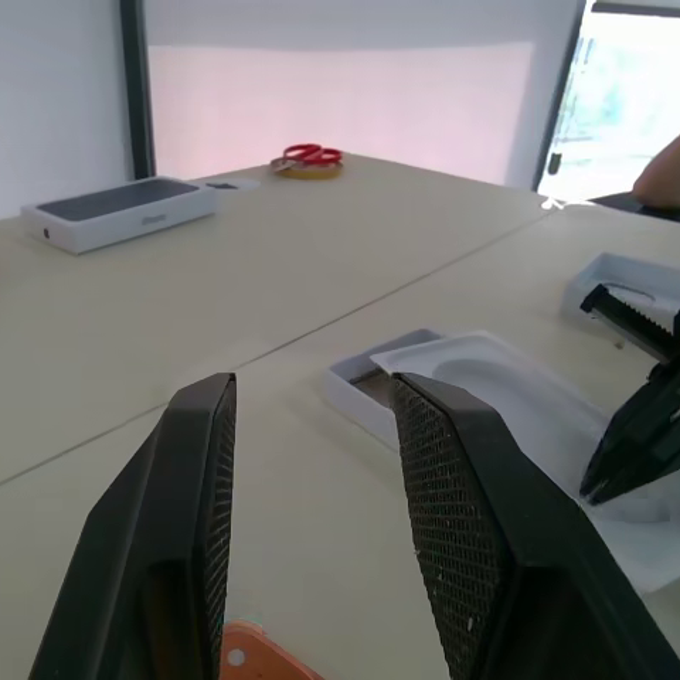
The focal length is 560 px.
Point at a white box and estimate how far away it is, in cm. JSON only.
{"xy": [84, 223], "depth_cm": 51.9}
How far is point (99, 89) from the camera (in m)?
0.87
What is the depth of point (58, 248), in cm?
53.3
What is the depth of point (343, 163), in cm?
86.0
